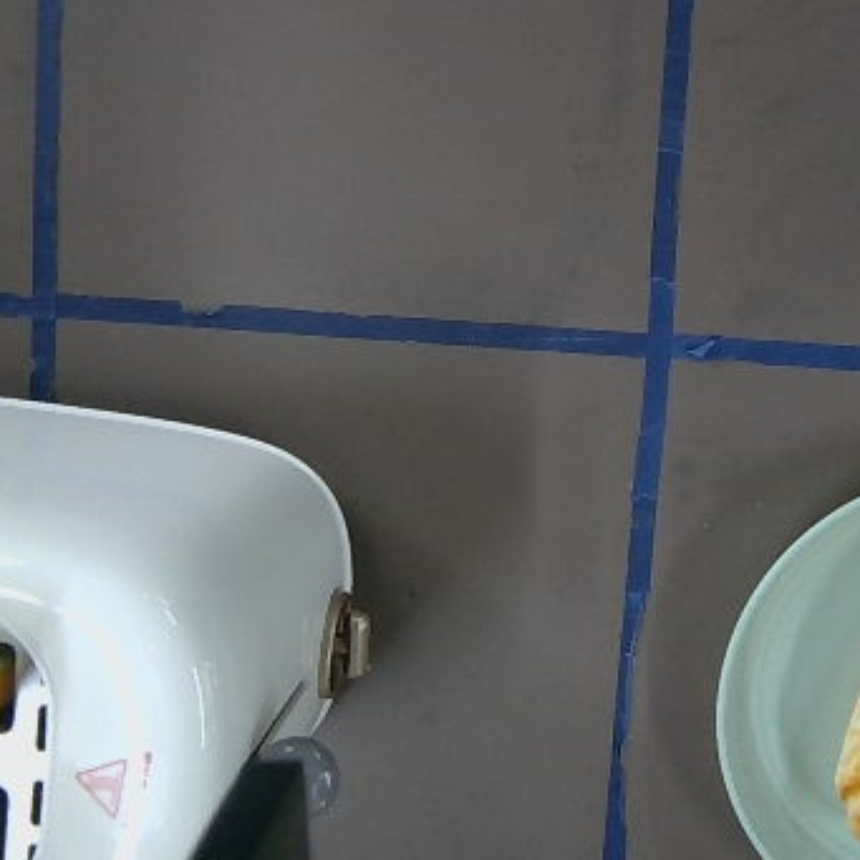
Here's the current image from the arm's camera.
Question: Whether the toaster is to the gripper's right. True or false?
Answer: False.

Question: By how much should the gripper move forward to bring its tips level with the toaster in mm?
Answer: About 171 millimetres, forward only.

